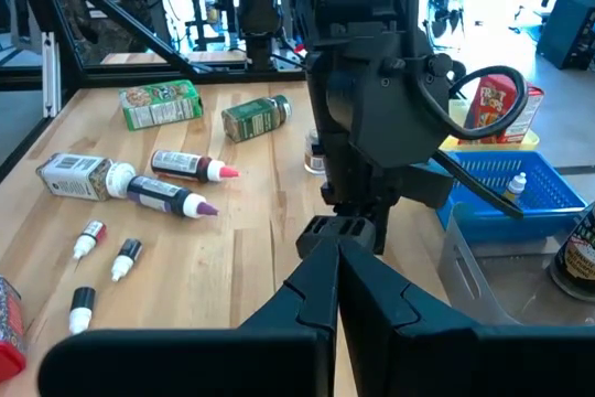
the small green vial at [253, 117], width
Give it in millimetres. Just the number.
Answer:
52
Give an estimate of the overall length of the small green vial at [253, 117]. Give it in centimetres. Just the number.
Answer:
11.3
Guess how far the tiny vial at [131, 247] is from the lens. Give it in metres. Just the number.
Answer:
0.382
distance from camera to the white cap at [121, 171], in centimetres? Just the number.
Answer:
44.1
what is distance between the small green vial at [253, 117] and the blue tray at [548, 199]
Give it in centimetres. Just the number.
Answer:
41.6
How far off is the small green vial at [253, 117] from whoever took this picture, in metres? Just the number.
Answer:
0.557
